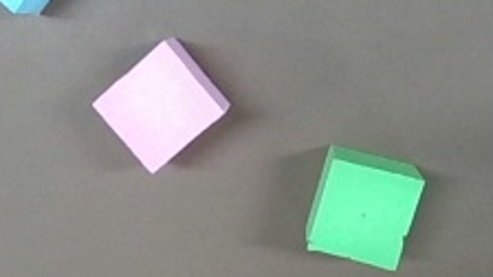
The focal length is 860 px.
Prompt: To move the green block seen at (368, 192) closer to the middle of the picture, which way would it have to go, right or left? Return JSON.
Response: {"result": "left"}

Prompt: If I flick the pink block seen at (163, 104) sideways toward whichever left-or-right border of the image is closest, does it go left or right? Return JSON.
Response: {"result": "left"}

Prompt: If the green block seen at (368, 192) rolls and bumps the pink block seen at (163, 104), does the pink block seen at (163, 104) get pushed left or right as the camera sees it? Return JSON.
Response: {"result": "left"}

